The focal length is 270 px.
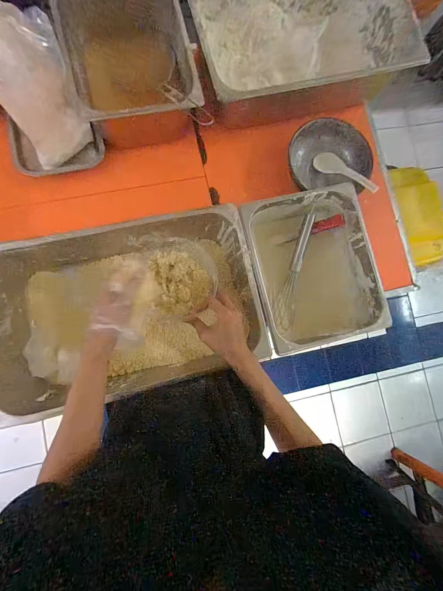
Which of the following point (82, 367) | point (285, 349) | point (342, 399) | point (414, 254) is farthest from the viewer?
point (342, 399)

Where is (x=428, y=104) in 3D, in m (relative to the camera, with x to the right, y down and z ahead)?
(1.341, -1.238, 1.741)

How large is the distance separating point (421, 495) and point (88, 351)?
6.193 feet

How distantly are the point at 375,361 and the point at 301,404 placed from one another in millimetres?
484

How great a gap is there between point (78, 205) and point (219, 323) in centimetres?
57.3

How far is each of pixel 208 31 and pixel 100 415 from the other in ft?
3.112

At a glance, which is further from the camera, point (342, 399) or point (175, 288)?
point (342, 399)

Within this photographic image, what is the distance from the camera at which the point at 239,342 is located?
477mm

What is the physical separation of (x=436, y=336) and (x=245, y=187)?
1384 mm

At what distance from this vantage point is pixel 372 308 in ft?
1.919

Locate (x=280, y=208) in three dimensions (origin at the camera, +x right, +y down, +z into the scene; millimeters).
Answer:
(141, -206, 636)

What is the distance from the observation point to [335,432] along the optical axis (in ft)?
4.951

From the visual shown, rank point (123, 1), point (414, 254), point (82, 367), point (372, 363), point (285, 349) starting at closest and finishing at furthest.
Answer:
point (82, 367) < point (285, 349) < point (123, 1) < point (414, 254) < point (372, 363)

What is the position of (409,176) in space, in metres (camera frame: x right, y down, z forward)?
(0.755, -0.480, 1.081)

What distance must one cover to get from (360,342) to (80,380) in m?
1.585

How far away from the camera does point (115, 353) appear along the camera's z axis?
624 mm

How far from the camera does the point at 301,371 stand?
1.547 meters

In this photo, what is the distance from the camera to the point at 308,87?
2.013 feet

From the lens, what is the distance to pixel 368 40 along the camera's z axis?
0.754m

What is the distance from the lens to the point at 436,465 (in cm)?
180.6

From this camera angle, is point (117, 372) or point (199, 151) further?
point (199, 151)

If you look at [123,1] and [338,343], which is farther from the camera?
[338,343]

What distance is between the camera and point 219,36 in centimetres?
72.7
